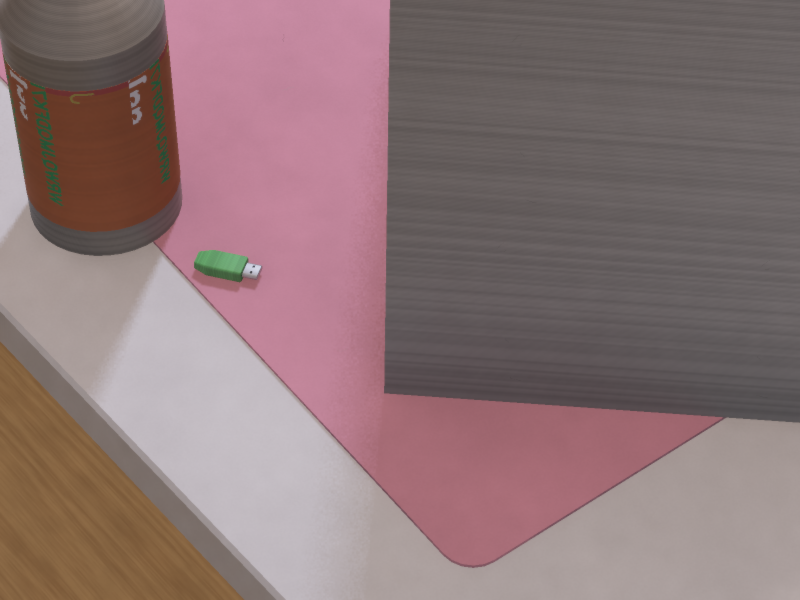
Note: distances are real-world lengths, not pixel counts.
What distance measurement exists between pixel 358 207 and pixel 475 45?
222 millimetres

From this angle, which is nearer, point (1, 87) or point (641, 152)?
point (641, 152)

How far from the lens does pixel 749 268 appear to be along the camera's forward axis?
0.725 m

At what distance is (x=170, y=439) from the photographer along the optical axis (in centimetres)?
77.8

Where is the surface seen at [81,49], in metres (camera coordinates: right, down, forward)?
(-0.127, -0.100, 0.766)

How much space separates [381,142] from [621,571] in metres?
0.260

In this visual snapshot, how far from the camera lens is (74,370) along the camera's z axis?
803 mm

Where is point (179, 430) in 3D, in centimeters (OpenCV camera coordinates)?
(-9.0, 5.3, 78.1)

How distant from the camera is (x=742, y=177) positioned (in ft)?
2.271

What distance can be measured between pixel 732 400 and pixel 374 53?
0.275 meters

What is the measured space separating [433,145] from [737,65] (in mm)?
113

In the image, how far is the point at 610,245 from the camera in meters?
0.722

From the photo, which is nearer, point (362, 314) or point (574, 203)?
point (574, 203)

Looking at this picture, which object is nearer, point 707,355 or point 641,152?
point 641,152

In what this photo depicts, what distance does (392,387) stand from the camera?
79.2cm

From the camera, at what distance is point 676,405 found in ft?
2.577

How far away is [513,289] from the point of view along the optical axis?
0.744 metres
